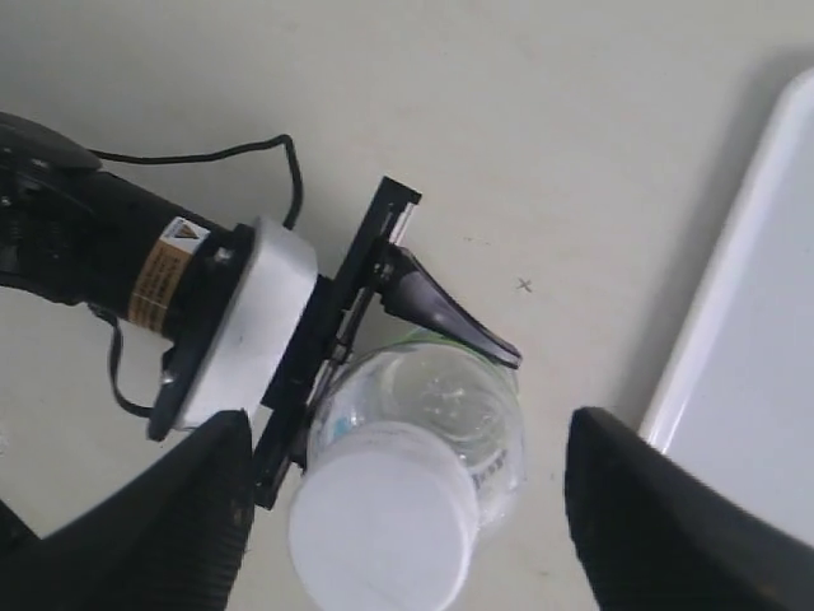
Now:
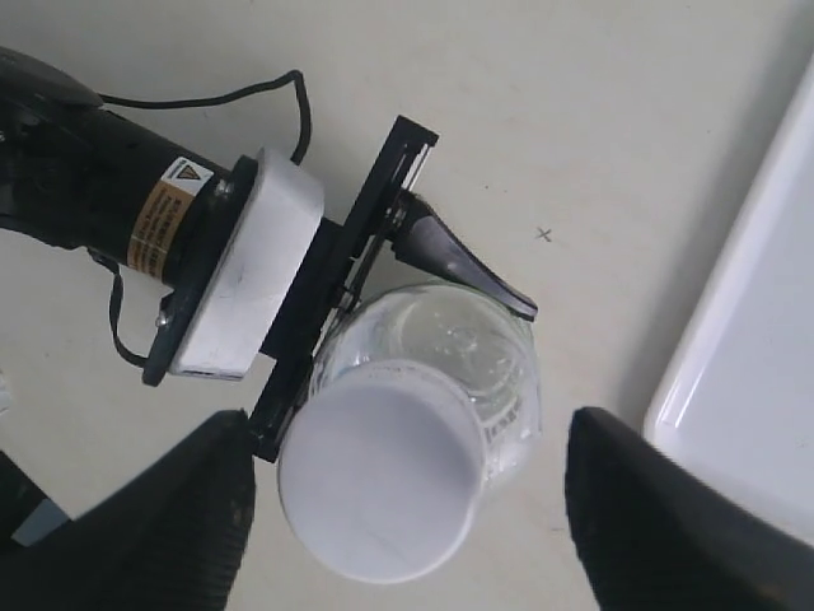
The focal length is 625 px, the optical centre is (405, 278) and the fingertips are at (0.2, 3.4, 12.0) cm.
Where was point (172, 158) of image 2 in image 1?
[169, 218]
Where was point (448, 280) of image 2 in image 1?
[435, 332]
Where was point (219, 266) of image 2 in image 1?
[221, 328]
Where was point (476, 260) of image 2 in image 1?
[461, 310]
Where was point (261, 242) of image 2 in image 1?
[260, 305]
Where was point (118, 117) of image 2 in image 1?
[117, 178]
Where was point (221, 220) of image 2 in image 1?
[221, 284]
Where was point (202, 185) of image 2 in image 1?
[200, 244]
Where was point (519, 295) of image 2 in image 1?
[503, 344]
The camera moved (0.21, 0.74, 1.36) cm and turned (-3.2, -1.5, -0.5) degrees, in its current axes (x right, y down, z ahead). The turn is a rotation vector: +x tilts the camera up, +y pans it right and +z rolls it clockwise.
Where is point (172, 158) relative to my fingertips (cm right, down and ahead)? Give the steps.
Match in image 1: (169, 218)
Lens distortion: small
Corrected for the turn = (169, 218) rotated by (3.2, 1.5, 0.5) degrees = (187, 181)
Parallax in y = 181 - 158 = 23 px
Pixels from centre = 181 - 278 = -97 px
Depth = (focal length * move down - pixels from centre * move ahead) / parallax = (625 * 0.74 - (-97) * 1.36) / 23 = (462.5 - (-131.92)) / 23 = 594.42 / 23 = 25.8 cm
Right of the camera = (x - centre x) * depth / focal length = (172 - 405) * 25.8 / 625 = -9.6 cm
Down from the camera = (y - centre y) * depth / focal length = (158 - 278) * 25.8 / 625 = -5.0 cm
Offset = (right, down, depth) - fingertips = (-9.6, -5.0, 25.8) - (0.2, 3.4, 12.0) = (-9.8, -8.4, 13.8) cm
Between the fingers? no
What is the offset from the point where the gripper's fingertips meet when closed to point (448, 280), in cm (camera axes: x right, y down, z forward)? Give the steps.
Match in image 1: (435, 332)
Lens distortion: small
Corrected for the turn = (435, 332) rotated by (3.2, 1.5, 0.5) degrees = (451, 297)
Parallax in y = 297 - 280 = 17 px
Pixels from centre = 297 - 278 = 19 px
Depth = (focal length * move down - pixels from centre * move ahead) / parallax = (625 * 0.74 - 19 * 1.36) / 17 = (462.5 - 25.84) / 17 = 436.66 / 17 = 25.7 cm
Right of the camera = (x - centre x) * depth / focal length = (448 - 405) * 25.7 / 625 = 1.8 cm
Down from the camera = (y - centre y) * depth / focal length = (280 - 278) * 25.7 / 625 = 0.1 cm
Offset = (right, down, depth) - fingertips = (1.8, 0.1, 25.7) - (0.2, 3.4, 12.0) = (1.6, -3.3, 13.7) cm
Between the fingers? no
